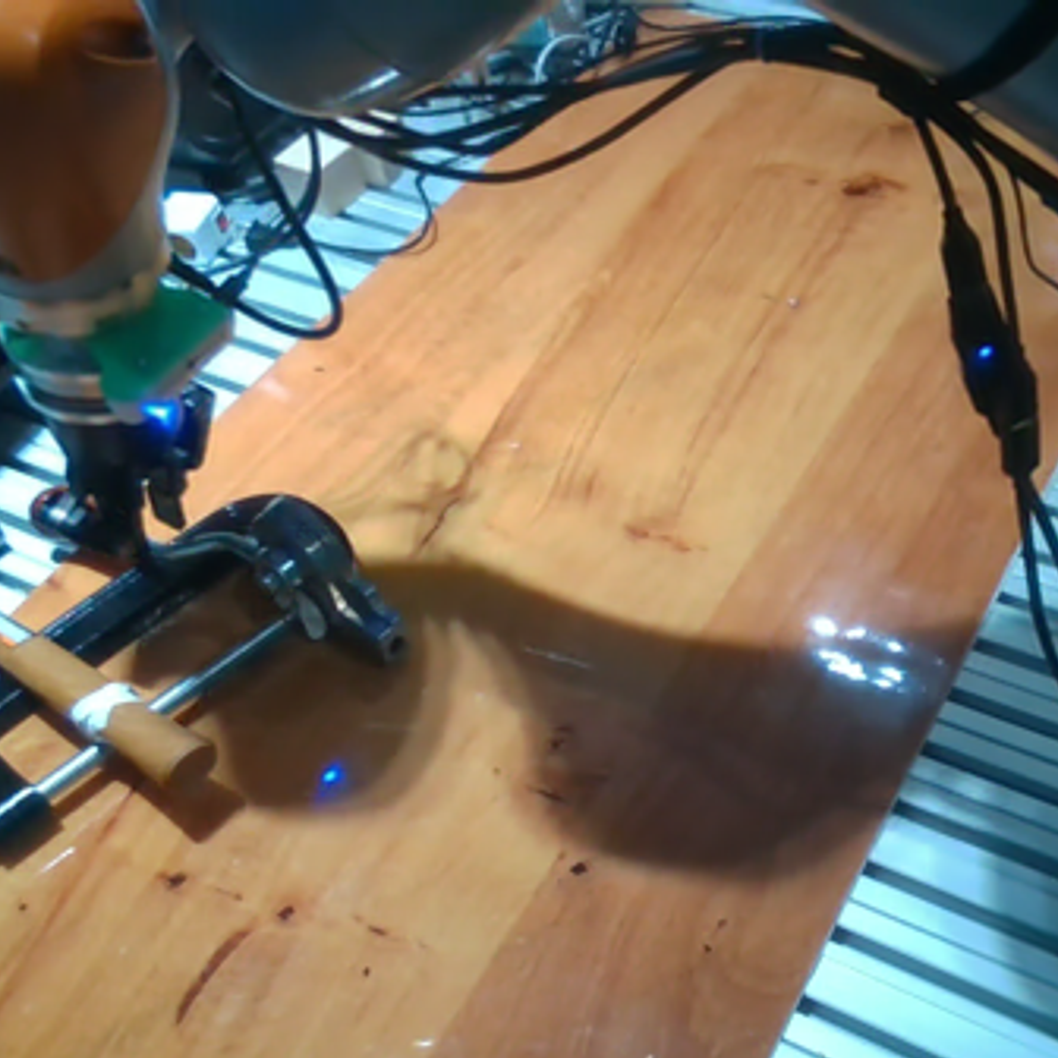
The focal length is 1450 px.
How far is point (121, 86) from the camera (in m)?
0.63
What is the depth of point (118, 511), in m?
0.89
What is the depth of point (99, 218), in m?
0.67
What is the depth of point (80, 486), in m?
0.85
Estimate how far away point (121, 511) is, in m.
0.89
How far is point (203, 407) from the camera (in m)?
0.92
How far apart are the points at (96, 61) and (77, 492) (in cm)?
31.8
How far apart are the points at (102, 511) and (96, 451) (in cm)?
9.5
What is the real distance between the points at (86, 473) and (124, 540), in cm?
7.5
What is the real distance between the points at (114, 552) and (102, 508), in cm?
4.1
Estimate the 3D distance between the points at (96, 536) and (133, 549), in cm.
5.0
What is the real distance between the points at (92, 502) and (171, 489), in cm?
5.7
